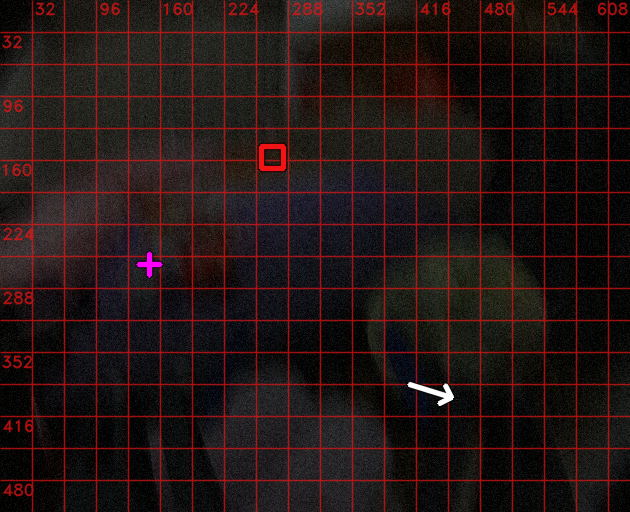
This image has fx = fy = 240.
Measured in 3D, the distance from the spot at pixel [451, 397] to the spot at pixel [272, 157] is 113 centimeters.
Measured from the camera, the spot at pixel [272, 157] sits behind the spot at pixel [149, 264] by 72 centimeters.
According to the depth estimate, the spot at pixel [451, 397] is 6 centimeters from the camera.
